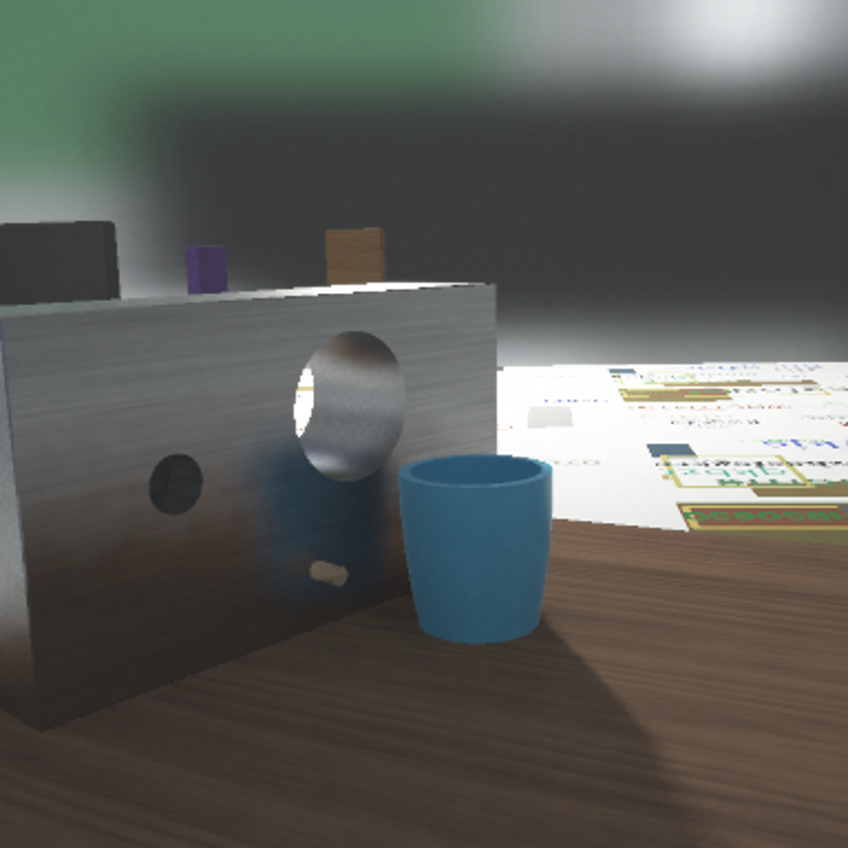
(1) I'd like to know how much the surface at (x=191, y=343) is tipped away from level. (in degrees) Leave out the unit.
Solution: 90
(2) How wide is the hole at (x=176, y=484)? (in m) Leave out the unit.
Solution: 0.017
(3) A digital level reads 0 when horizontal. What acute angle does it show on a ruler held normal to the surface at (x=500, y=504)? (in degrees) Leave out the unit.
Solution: 1
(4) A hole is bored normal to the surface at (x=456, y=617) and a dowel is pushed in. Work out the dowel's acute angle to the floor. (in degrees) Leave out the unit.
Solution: 10
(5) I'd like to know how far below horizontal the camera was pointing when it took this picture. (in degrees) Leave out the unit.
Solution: 10
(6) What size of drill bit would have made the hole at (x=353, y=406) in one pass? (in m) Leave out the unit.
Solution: 0.047
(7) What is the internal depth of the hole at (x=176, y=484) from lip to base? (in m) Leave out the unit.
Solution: 0.016
